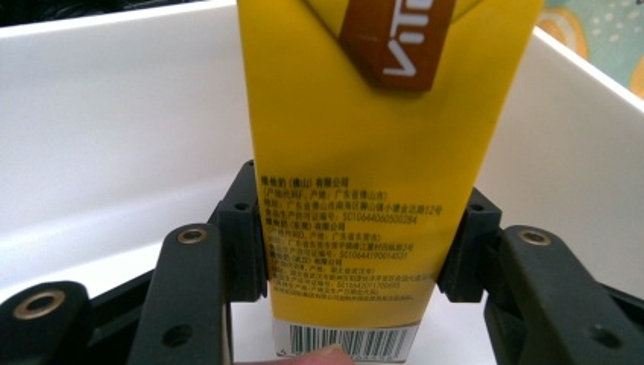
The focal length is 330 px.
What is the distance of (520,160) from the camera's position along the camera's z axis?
115mm

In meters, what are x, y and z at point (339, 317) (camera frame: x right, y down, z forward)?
(0.005, 0.036, 0.088)

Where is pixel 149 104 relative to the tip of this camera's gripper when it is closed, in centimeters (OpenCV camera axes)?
(-7.3, -3.5, 0.7)

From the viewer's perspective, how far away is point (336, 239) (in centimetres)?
7.3

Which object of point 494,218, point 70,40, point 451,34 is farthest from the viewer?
point 70,40

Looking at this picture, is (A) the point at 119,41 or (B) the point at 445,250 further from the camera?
(A) the point at 119,41

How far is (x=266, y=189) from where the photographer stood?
2.68 inches

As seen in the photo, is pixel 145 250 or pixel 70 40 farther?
pixel 145 250

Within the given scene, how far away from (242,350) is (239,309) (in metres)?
0.014

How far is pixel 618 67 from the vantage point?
0.322 feet

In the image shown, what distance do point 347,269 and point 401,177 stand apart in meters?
0.029

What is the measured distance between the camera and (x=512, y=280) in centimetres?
6.3

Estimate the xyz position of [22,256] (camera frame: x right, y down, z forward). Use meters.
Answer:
(-0.122, 0.031, 0.134)

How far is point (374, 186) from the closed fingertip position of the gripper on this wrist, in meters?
0.049

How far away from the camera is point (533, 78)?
4.09 inches

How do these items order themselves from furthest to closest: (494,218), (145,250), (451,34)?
(145,250) → (494,218) → (451,34)

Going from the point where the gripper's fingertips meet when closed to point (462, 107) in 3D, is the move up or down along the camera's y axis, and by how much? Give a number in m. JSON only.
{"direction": "up", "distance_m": 0.019}

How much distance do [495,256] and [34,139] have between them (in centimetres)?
14.7

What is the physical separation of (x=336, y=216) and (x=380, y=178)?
13 mm

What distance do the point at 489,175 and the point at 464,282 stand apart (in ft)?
0.215

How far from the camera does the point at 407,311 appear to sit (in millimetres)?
87

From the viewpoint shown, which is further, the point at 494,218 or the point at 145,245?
the point at 145,245

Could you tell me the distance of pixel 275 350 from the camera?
0.106 m

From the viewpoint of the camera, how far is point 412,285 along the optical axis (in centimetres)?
8.2

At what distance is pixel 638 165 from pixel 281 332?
0.346 ft

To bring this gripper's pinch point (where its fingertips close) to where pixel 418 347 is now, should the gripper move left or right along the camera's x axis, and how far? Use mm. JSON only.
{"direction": "right", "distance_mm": 26}

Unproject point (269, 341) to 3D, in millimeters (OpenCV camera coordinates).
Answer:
(-19, 59, 120)
